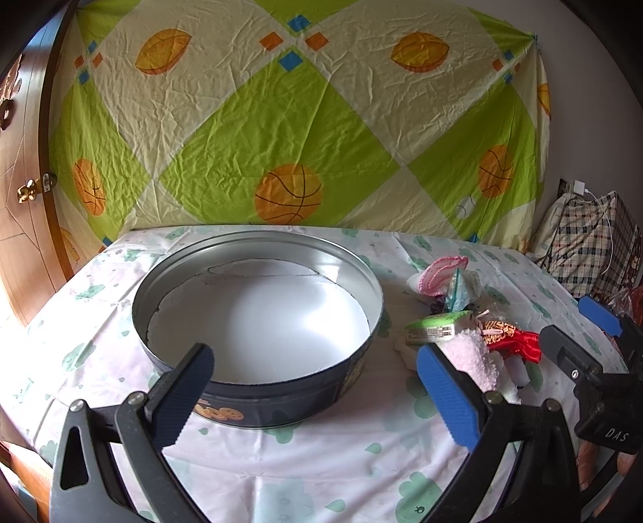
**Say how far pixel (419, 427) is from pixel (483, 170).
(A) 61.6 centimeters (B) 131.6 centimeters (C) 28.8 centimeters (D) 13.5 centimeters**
A

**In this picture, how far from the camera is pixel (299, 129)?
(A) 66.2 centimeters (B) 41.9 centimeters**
B

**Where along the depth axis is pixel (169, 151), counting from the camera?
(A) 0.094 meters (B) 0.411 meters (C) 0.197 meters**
B

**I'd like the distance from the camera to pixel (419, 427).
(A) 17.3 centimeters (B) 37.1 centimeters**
A

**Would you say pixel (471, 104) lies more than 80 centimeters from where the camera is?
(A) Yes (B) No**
B

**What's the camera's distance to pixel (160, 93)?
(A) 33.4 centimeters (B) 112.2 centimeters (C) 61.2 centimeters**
A

